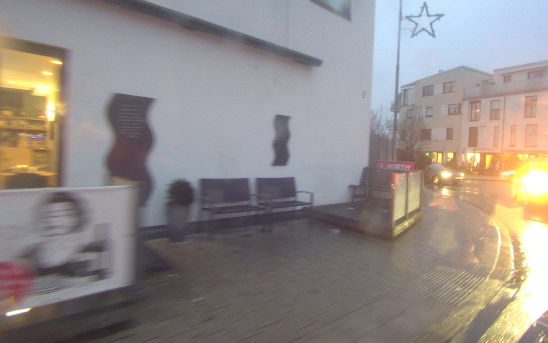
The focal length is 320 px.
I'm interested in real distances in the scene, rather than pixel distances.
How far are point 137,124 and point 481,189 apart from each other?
16844 mm

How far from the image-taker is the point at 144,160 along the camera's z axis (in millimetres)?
4923

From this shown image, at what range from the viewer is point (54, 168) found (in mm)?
4307

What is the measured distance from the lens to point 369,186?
29.0 feet

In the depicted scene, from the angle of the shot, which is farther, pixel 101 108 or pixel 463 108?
pixel 463 108

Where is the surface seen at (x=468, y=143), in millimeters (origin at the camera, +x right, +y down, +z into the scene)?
(25453, -3534, 41384)

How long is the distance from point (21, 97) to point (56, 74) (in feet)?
1.56

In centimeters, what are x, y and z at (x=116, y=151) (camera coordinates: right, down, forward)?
(-225, -28, 469)

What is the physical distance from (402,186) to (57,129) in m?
5.52

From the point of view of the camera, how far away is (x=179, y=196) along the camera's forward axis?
488cm

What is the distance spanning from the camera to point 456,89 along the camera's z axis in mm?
42269

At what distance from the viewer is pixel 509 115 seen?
121 feet

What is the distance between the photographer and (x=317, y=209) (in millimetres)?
6972

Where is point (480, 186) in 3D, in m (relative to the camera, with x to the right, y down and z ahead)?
(11.99, 0.81, 18.44)

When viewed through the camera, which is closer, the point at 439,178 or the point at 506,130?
the point at 439,178

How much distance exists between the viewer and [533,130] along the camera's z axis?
34.9 m

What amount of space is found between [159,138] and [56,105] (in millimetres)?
1363

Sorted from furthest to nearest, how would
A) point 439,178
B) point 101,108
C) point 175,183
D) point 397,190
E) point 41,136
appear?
1. point 439,178
2. point 397,190
3. point 175,183
4. point 101,108
5. point 41,136

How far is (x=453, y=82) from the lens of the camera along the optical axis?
4280 centimetres

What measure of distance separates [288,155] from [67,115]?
3.99m

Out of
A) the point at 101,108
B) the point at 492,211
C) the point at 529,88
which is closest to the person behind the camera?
the point at 101,108

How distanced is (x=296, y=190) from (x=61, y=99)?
4.34 m

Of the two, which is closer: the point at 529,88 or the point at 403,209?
the point at 403,209
